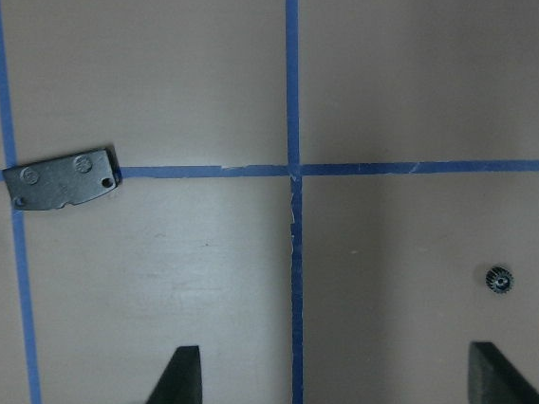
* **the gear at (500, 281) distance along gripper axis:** 236mm
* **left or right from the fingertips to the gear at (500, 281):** right
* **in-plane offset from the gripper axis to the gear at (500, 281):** right 170mm / down 47mm
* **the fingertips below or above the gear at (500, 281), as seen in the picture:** below
